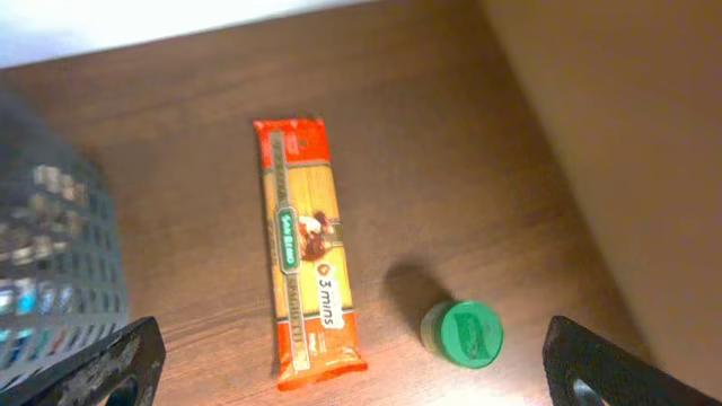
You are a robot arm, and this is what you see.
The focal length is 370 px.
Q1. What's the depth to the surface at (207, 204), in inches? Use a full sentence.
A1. The surface at (207, 204) lies at roughly 18.1 inches from the camera.

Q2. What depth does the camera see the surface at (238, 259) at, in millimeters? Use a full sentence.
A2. In camera coordinates, the surface at (238, 259) has a depth of 443 millimeters.

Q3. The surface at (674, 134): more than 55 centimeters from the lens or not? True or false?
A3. False

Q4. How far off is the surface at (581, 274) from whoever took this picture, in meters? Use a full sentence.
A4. The camera sees the surface at (581, 274) at a depth of 0.481 meters.

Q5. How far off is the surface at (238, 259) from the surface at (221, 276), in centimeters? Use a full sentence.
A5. The vector from the surface at (221, 276) to the surface at (238, 259) has a length of 2.7 centimeters.

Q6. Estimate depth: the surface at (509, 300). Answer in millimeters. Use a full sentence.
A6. Relative to the camera, the surface at (509, 300) sits at a depth of 462 millimeters.

